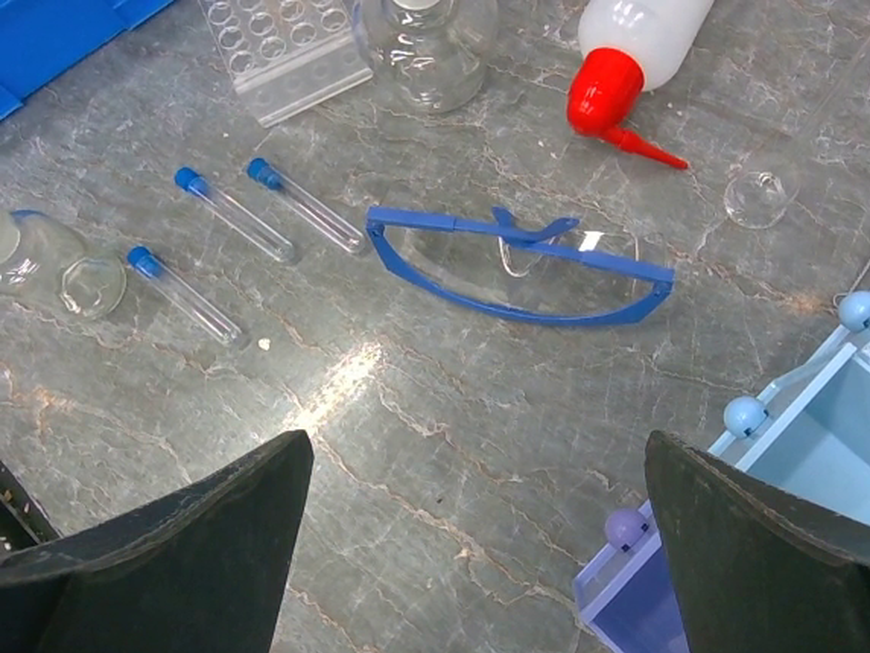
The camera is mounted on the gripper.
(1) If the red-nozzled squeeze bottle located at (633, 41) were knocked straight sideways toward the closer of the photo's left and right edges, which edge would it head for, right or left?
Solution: right
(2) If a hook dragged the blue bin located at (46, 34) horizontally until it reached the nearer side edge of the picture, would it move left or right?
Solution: left
